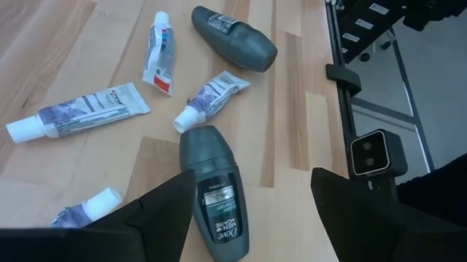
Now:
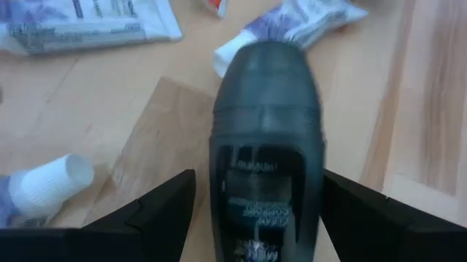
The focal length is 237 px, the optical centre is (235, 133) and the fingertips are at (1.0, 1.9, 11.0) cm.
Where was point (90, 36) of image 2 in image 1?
[98, 120]
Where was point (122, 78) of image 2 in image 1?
[119, 141]
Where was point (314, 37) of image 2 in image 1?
[225, 100]
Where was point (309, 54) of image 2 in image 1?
[224, 109]
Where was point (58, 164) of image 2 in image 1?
[106, 193]
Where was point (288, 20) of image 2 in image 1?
[210, 96]
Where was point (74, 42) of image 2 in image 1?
[89, 125]
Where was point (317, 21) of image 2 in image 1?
[225, 93]
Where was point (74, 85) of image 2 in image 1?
[90, 150]
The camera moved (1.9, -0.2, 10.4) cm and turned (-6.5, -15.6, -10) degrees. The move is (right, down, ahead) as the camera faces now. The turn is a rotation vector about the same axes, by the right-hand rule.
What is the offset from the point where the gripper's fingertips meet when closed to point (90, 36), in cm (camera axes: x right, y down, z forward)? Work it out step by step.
Same point in image 1: (98, 120)
Lens distortion: small
With the camera's turn undone = (98, 120) rotated by (6.5, 15.6, 10) degrees = (178, 79)
Disparity in x = 178 − 90 = 88 px
Pixels from centre = 178 − 235 = -57 px
Depth = (focal length × move right − pixels from centre × move ahead) / disparity = (237 × 1.9 − (-57) × 10.4) / 88 = (450.3 − (-592.8)) / 88 = 1043.1 / 88 = 11.9 cm
Right of the camera = (x − centre x) × depth / focal length = (90 − 235) × 11.9 / 237 = -7.3 cm
Down from the camera = (y − centre y) × depth / focal length = (36 − 133) × 11.9 / 237 = -4.9 cm
From the fingertips = (right, down, depth) − fingertips = (-7.3, -4.9, 11.9) − (1.0, 1.9, 11.0) = (-8.3, -6.8, 0.9) cm
Would closing now pinch that exact spot? no
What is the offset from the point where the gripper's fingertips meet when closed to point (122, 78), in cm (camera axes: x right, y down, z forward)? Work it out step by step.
Same point in image 1: (119, 141)
Lens distortion: small
With the camera's turn undone = (119, 141) rotated by (6.5, 15.6, 10) degrees = (193, 101)
Disparity in x = 193 − 122 = 71 px
Pixels from centre = 193 − 235 = -42 px
Depth = (focal length × move right − pixels from centre × move ahead) / disparity = (237 × 1.9 − (-42) × 10.4) / 71 = (450.3 − (-436.8)) / 71 = 887.1 / 71 = 12.5 cm
Right of the camera = (x − centre x) × depth / focal length = (122 − 235) × 12.5 / 237 = -6.0 cm
Down from the camera = (y − centre y) × depth / focal length = (78 − 133) × 12.5 / 237 = -2.9 cm
From the fingertips = (right, down, depth) − fingertips = (-6.0, -2.9, 12.5) − (1.0, 1.9, 11.0) = (-7.0, -4.8, 1.5) cm
Would closing now pinch that exact spot? no
